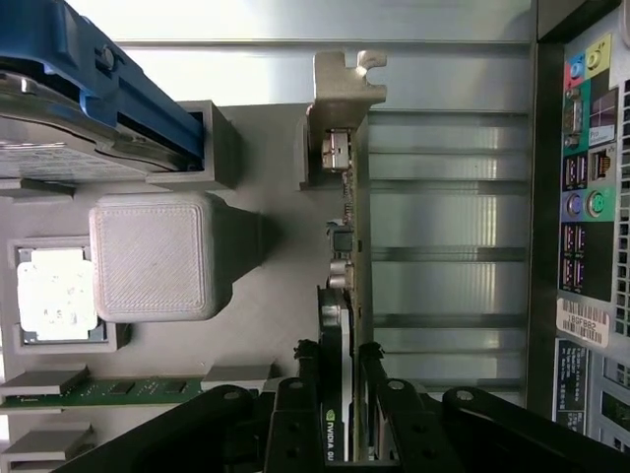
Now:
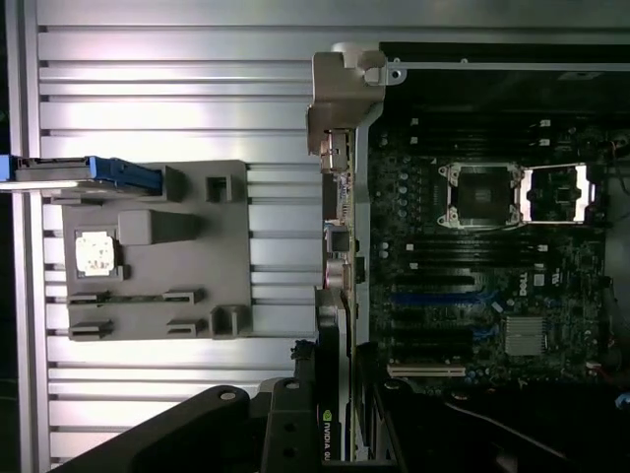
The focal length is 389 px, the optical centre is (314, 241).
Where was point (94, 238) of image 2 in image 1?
[55, 265]
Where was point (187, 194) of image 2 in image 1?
[248, 172]
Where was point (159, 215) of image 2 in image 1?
[229, 213]
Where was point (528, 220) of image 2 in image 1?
out of view
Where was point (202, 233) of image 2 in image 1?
[277, 251]
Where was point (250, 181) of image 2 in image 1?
[374, 147]
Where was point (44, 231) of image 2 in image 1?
out of view
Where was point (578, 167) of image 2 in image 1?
out of view
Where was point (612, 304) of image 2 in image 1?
out of view
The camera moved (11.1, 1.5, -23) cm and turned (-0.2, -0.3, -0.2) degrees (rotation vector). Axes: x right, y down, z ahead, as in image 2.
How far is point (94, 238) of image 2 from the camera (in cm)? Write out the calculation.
Same point in image 1: (55, 265)
Lens distortion: small
With the camera's turn undone = (55, 265) rotated by (0.2, 0.3, 0.2) degrees = (58, 263)
Parallax in x = 58 - 94 = -36 px
Pixels from centre = 58 - 314 = -256 px
Depth = (focal length * move right - pixels from centre * move ahead) / parallax = (389 * 11.1 - (-256) * (-23)) / (-36) = (4317.9 - 5888) / (-36) = -1570.1 / (-36) = 43.6 cm
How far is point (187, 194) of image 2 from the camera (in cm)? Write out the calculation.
Same point in image 1: (248, 172)
Lens distortion: small
With the camera's turn undone = (248, 172) rotated by (0.2, 0.3, 0.2) degrees = (250, 170)
Parallax in x = 250 - 187 = 63 px
Pixels from centre = 250 - 314 = -64 px
Depth = (focal length * move right - pixels from centre * move ahead) / parallax = (389 * 11.1 - (-64) * (-23)) / 63 = (4317.9 - 1472) / 63 = 2845.9 / 63 = 45.2 cm
